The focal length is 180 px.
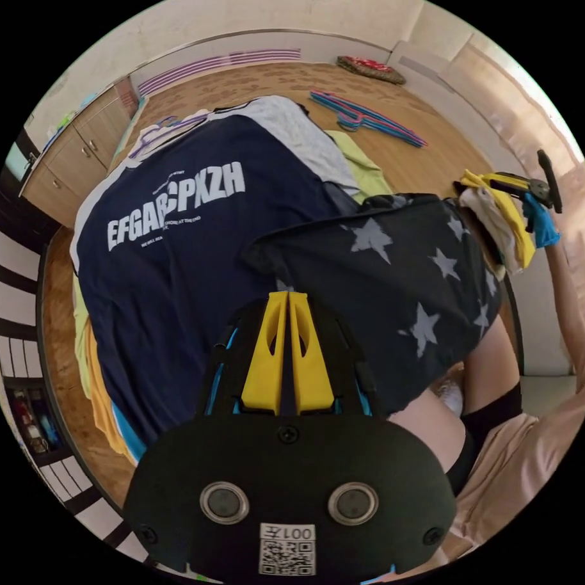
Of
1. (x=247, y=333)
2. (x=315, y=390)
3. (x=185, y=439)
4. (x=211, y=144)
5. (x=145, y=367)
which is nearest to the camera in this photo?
(x=185, y=439)

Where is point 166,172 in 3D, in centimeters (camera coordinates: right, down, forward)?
(-22.4, -21.2, 22.9)

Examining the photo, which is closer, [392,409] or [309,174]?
[392,409]

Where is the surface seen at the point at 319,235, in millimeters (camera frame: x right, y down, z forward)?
(36, -76, 233)

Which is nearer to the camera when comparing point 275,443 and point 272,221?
point 275,443

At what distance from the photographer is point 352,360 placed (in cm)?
7.5

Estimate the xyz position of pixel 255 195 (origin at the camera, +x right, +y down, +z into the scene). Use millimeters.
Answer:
(-53, -137, 231)

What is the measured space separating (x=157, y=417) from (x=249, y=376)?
26.2 centimetres

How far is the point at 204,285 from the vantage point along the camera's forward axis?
0.673 feet

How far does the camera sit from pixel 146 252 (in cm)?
22.3

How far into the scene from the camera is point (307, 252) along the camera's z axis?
22.8 centimetres

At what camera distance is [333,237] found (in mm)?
234

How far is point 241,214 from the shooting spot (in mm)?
227

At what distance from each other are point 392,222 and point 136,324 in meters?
0.423

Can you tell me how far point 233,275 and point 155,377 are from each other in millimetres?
182

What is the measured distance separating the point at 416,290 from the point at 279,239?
0.672ft

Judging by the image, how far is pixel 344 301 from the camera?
21.3 cm

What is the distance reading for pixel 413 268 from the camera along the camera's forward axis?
9.34 inches

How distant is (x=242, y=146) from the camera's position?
23.1 cm

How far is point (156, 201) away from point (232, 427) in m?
0.351

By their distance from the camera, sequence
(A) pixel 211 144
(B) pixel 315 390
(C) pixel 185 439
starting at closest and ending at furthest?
(C) pixel 185 439 → (B) pixel 315 390 → (A) pixel 211 144

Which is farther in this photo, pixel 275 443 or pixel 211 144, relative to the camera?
pixel 211 144

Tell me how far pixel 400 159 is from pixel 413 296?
0.461 metres
